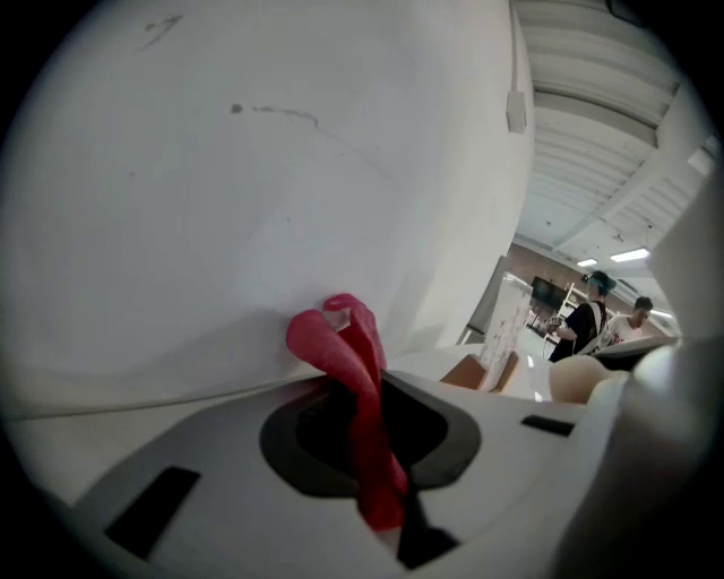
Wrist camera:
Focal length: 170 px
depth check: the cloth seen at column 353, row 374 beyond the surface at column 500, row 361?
No.
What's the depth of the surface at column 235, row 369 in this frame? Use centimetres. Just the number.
9.4
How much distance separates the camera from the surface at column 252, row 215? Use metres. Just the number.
0.070
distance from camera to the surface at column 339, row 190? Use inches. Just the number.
3.7
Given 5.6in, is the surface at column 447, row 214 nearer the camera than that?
No.
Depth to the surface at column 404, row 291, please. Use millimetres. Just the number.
205
